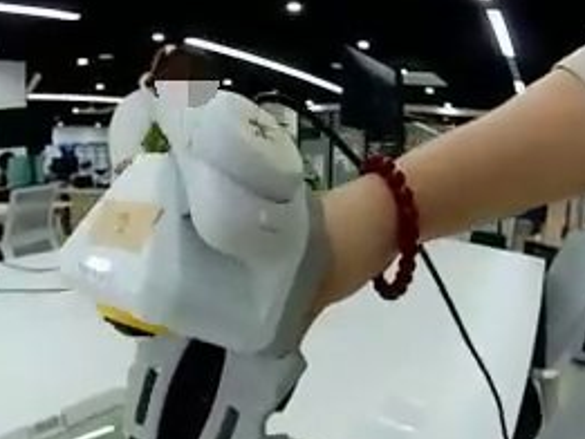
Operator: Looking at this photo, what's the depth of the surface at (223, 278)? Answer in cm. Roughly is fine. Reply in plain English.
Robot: From the viewpoint of this photo, the surface at (223, 278) is 13 centimetres away.
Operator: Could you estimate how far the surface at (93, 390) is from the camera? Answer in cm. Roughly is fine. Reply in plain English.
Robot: From the viewpoint of this photo, the surface at (93, 390) is 42 centimetres away.
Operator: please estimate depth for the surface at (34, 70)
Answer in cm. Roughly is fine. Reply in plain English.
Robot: The distance from the camera to the surface at (34, 70) is 534 centimetres.
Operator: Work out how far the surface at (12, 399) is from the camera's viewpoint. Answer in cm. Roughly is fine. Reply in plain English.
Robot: In this image, the depth of the surface at (12, 399) is roughly 38 centimetres.
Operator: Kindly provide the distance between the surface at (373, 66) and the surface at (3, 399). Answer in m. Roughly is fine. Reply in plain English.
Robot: A string stretched from the surface at (373, 66) to the surface at (3, 399) would measure 2.26 metres.
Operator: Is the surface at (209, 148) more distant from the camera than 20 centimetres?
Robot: no
